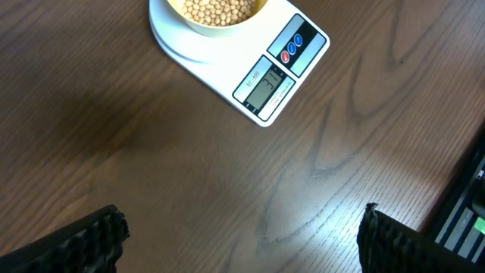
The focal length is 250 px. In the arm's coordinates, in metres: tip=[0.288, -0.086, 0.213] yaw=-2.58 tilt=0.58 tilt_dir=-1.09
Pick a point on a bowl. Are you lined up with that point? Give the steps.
Bowl: pixel (209, 30)
Spot straight below the gripper: (234, 184)
Error right in the picture ≈ -0.031 m
Error up in the picture ≈ 0.165 m
Picture right, in the arm's axes = (cos(yaw), sin(yaw)) = (cos(-2.58), sin(-2.58)) = (-0.846, -0.533)
Picture up, in the arm's axes = (-sin(yaw), cos(yaw)) = (0.533, -0.846)
Move = error right × picture right + error up × picture up = -0.031 × (-0.846, -0.533) + 0.165 × (0.533, -0.846) = (0.114, -0.123) m
Target = tip + move = (0.288, -0.086) + (0.114, -0.123) = (0.402, -0.209) m
Distance to move = √(0.114² + (-0.123)²) = 0.168 m
Lined up (within 0.02 m)? 0.168 ≥ 0.02, so no
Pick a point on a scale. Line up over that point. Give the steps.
Scale: pixel (255, 64)
Spot straight below the gripper: (234, 184)
Error right in the picture ≈ 0.023 m
Error up in the picture ≈ 0.149 m
Picture right, in the arm's axes = (cos(yaw), sin(yaw)) = (cos(-2.58), sin(-2.58)) = (-0.846, -0.533)
Picture up, in the arm's axes = (-sin(yaw), cos(yaw)) = (0.533, -0.846)
Move = error right × picture right + error up × picture up = 0.023 × (-0.846, -0.533) + 0.149 × (0.533, -0.846) = (0.060, -0.138) m
Target = tip + move = (0.288, -0.086) + (0.060, -0.138) = (0.348, -0.224) m
Distance to move = √(0.060² + (-0.138)²) = 0.150 m
Lined up before moving (within 0.02 m)? 0.150 ≥ 0.02, so no
